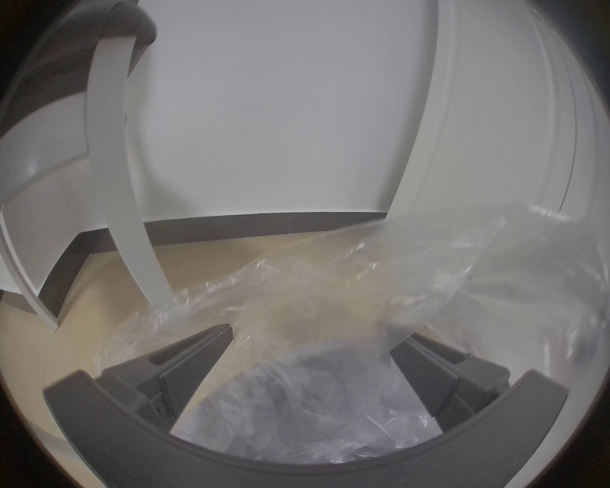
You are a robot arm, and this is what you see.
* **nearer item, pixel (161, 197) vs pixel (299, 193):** pixel (161, 197)
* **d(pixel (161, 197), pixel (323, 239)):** 587mm
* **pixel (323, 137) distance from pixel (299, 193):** 211mm
